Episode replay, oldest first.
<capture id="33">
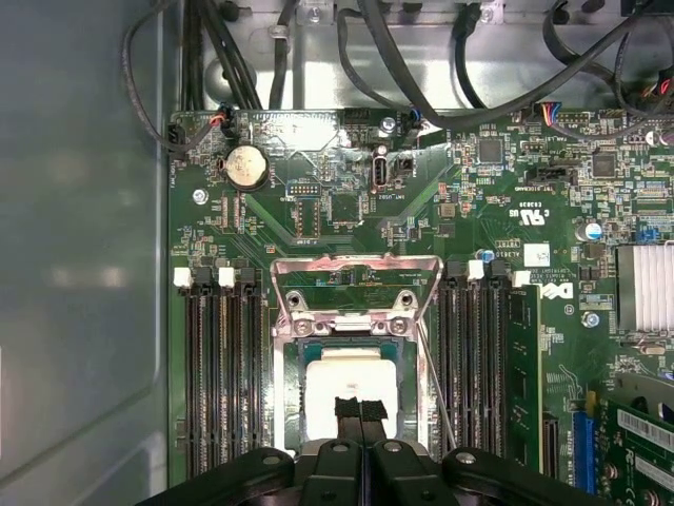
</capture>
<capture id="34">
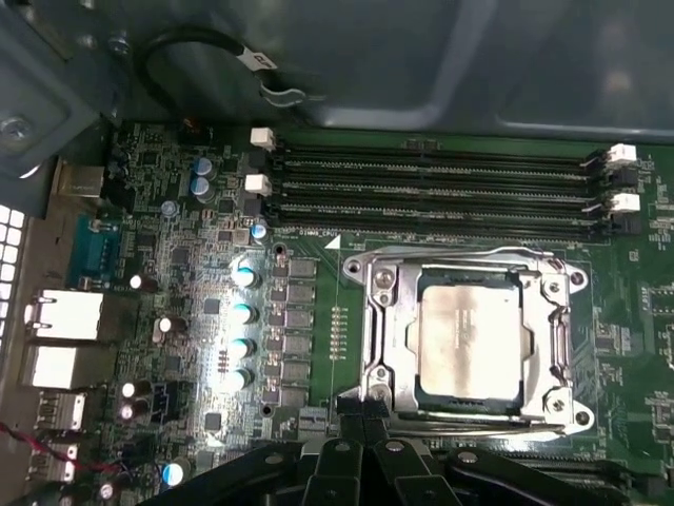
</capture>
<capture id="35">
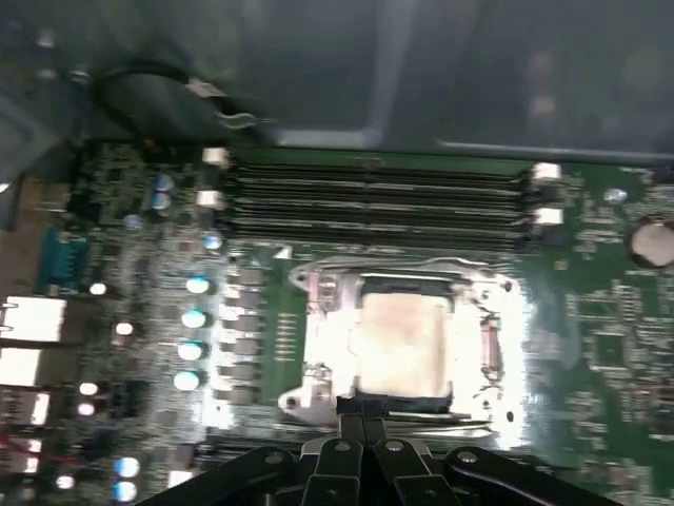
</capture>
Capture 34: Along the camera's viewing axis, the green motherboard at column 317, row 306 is 17.7 centimetres out.
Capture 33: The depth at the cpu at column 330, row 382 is 20.0 centimetres.
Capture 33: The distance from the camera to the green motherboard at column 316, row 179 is 21.1 centimetres.
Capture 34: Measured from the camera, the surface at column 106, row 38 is 13.6 centimetres away.
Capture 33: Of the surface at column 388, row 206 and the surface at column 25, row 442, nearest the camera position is the surface at column 25, row 442.
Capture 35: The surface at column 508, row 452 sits 17.7 centimetres from the camera.
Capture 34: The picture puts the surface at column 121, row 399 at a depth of 16.9 centimetres.
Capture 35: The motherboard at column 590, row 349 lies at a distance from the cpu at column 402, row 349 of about 8.6 centimetres.
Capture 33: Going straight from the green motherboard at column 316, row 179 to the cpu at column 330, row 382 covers 10.0 centimetres.
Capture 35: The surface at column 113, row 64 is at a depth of 15.2 centimetres.
